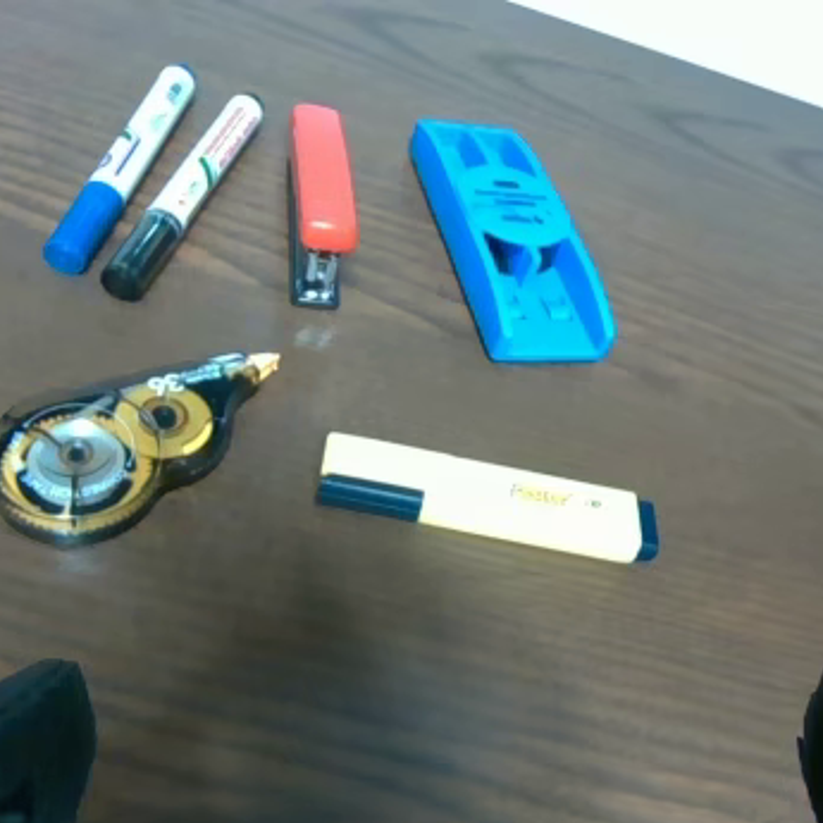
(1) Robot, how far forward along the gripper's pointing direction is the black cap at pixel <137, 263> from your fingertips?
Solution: approximately 20.2 centimetres
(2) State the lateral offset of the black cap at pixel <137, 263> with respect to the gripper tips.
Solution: left 10.8 centimetres
